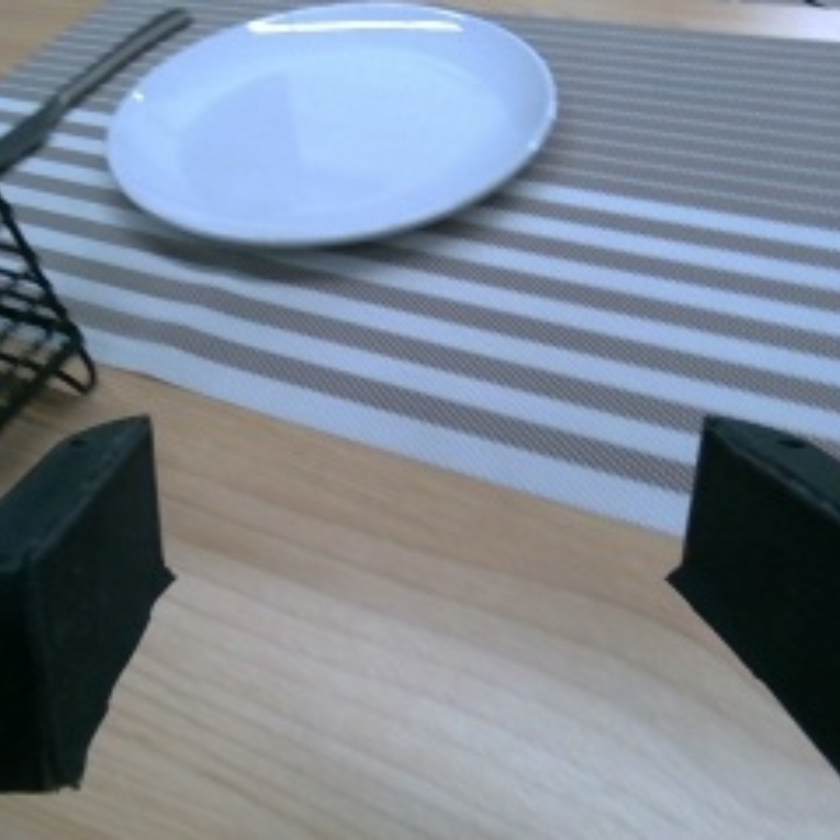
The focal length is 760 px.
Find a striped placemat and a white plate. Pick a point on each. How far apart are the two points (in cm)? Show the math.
Striped placemat: at (519, 344), depth ≈ 26.0 cm
White plate: at (348, 113), depth ≈ 35.9 cm
Difference in the image plane ≈ 13.3 cm
Depth difference = 35.9 - 26.0 = 9.9 cm
Straight-line distance = sqrt(difference in the image plane^2 + depth difference^2) = sqrt(13.3^2 + 9.9^2) = 16.6 cm
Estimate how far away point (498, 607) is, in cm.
20.3
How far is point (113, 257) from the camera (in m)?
0.316
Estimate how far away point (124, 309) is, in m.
0.295
